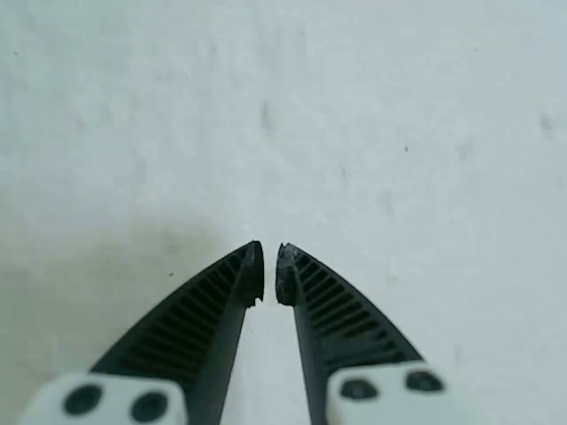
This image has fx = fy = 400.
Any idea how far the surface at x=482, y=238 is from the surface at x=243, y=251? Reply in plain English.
roughly 0.123 metres

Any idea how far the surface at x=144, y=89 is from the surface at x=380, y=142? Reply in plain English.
roughly 0.100 metres

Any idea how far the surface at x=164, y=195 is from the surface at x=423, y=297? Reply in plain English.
roughly 0.116 metres

